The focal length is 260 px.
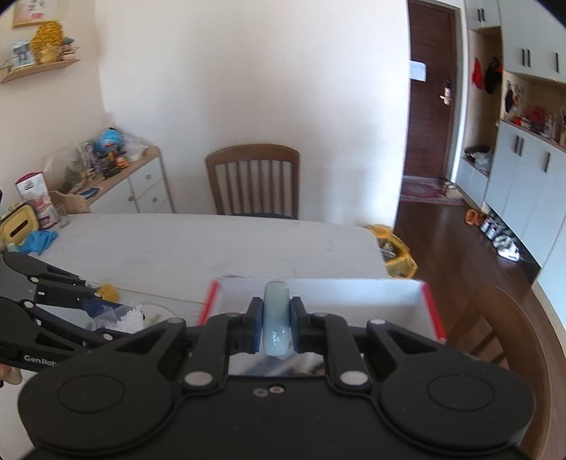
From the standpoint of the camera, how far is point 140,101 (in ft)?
3.76

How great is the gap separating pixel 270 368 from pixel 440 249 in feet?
6.18

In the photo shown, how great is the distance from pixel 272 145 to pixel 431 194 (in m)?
2.02

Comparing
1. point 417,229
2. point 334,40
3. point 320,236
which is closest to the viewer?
point 320,236

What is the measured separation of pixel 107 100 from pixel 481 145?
3.39m

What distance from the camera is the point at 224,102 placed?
113.2 cm

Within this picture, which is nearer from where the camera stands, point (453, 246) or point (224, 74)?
point (224, 74)

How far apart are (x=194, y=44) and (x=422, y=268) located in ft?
6.14

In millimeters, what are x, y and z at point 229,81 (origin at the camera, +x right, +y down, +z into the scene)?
(-236, -762, 1068)

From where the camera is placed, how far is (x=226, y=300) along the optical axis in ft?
1.17

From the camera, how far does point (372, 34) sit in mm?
841

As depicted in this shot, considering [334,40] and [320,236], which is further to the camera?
[334,40]

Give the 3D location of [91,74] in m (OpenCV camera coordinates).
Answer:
(-1.070, -0.958, 0.980)

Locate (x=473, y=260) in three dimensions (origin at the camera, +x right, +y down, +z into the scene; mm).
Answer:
(1460, 141, 1573)

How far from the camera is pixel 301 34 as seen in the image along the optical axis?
89.7cm

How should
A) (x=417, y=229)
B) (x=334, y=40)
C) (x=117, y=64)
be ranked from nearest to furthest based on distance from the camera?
(x=334, y=40)
(x=117, y=64)
(x=417, y=229)

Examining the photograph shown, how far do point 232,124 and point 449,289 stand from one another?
158.4 cm

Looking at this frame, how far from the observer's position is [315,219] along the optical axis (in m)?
1.44

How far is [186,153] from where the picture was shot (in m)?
1.31

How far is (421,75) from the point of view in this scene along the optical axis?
2.03 metres

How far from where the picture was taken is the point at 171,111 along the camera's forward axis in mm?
1181

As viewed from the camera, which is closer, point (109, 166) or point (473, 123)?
point (109, 166)

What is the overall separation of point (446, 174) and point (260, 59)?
2.60m
